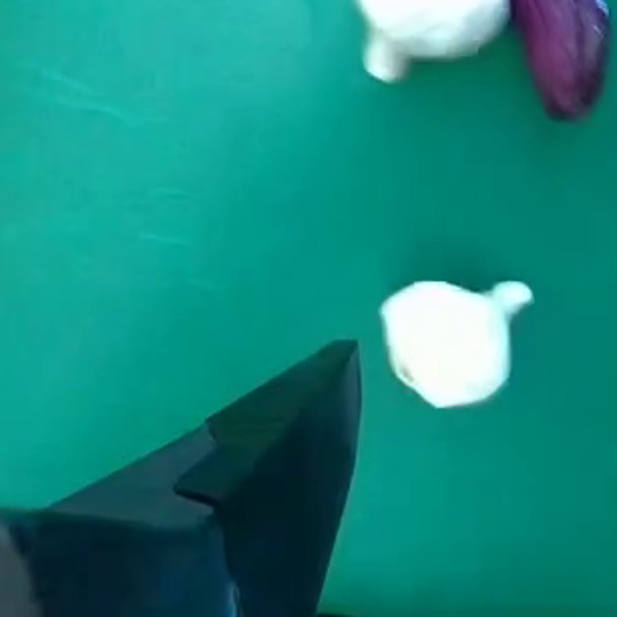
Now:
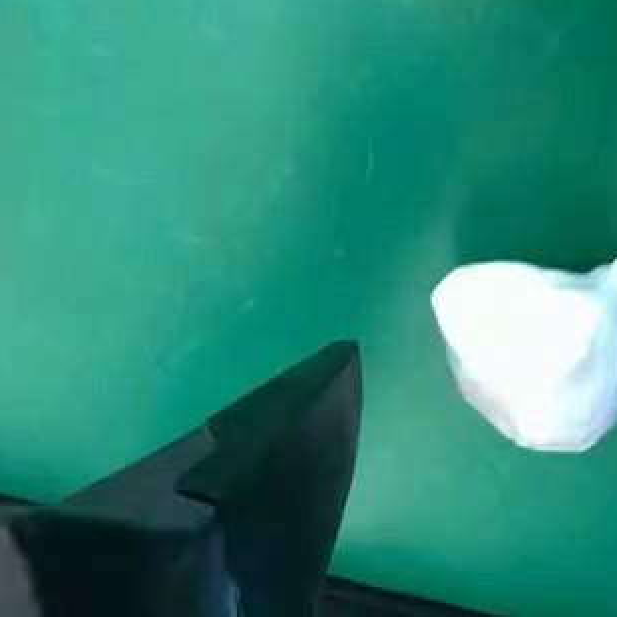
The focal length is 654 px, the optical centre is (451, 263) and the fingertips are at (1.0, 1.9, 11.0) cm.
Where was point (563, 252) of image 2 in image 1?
[459, 282]
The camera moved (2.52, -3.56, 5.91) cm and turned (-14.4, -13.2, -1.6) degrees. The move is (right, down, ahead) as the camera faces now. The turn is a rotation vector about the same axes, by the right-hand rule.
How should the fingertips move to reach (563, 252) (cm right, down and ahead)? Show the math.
Same point in image 1: (459, 282)
Lens distortion: small
Without the rotation = (459, 282) rotated by (14.4, 13.2, 1.6) degrees = (618, 115)
Disparity in y = 115 - 252 = -137 px
Pixels from centre = 115 - 263 = -148 px
Depth = (focal length * move down - pixels from centre * move ahead) / disparity = (654 * (-3.56) - (-148) * 5.91) / (-137) = (-2328.24 - (-874.68)) / (-137) = -1453.56 / (-137) = 10.6 cm
Right of the camera = (x - centre x) * depth / focal length = (563 - 451) * 10.6 / 654 = 1.8 cm
Down from the camera = (y - centre y) * depth / focal length = (252 - 263) * 10.6 / 654 = -0.2 cm
From the fingertips = (right, down, depth) - fingertips = (1.8, -0.2, 10.6) - (1.0, 1.9, 11.0) = (0.8, -2.1, -0.4) cm
Is that point where the fingertips would close? no
